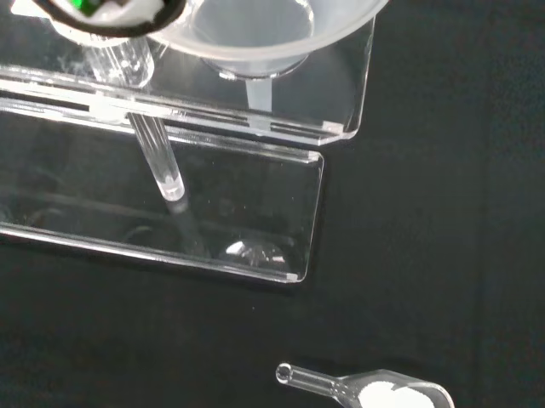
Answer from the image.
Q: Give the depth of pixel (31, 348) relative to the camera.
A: Depth: 32.0 cm.
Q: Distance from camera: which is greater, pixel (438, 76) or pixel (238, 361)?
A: Farther: pixel (438, 76)
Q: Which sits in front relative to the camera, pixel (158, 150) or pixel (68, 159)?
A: Pixel (158, 150) is nearer.
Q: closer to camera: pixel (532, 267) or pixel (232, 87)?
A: Pixel (232, 87) is in front.
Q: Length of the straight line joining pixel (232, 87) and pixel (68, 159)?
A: I get 22.9 cm.
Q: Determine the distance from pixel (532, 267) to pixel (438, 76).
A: About 15.8 cm.
